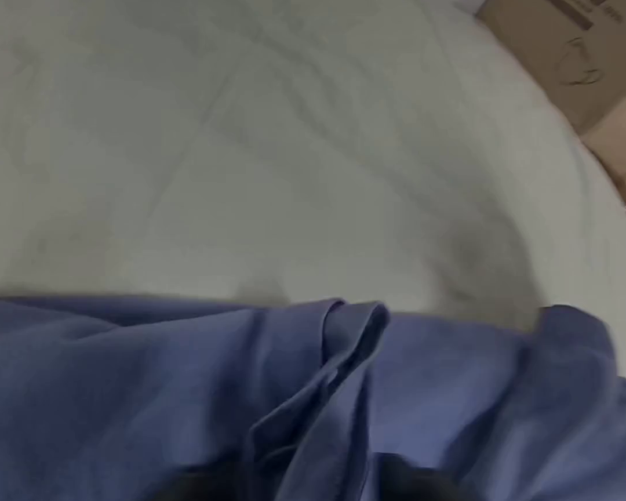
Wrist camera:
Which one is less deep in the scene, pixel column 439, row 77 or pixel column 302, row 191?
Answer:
Pixel column 302, row 191.
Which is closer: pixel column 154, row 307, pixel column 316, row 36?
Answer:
Pixel column 154, row 307.
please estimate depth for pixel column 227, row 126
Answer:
18.4cm.
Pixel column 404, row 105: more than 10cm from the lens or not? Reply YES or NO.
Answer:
YES.
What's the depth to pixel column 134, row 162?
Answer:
15.3cm.
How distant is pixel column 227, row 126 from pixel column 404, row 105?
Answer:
15.6cm.
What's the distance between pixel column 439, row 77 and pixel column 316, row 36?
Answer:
14.5cm.
